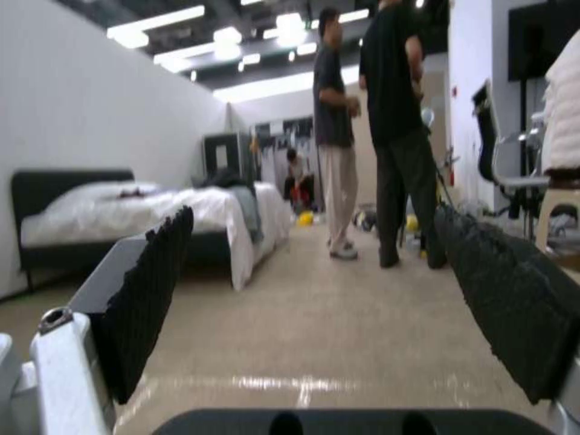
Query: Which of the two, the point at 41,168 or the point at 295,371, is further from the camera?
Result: the point at 41,168
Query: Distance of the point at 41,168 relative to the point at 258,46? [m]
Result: 6.23m
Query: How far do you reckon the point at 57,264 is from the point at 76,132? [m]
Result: 1.14m
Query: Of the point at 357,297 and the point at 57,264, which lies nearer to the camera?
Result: the point at 357,297
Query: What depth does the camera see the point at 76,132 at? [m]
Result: 3.00m
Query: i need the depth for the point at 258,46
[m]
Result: 7.84m
